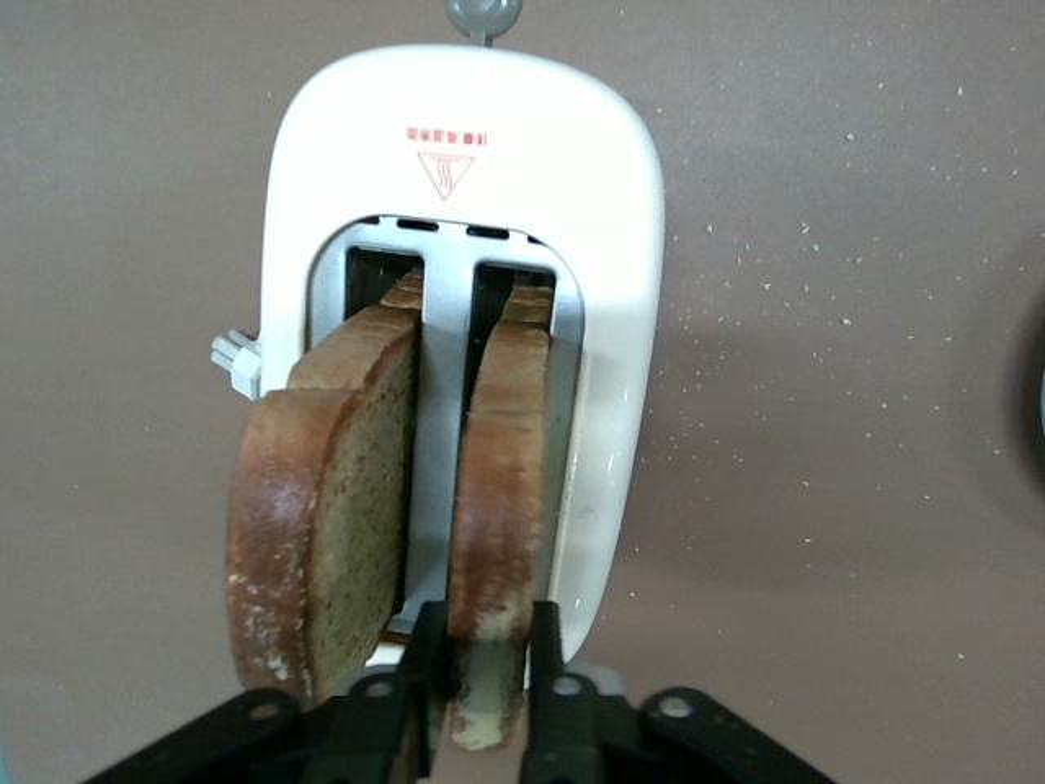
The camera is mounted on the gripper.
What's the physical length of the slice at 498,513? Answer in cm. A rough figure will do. It comes to about 13 centimeters.
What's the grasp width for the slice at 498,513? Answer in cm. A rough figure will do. About 2 centimeters, judging by the image.
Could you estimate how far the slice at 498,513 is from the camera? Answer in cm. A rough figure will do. Roughly 13 centimeters from the viewpoint.
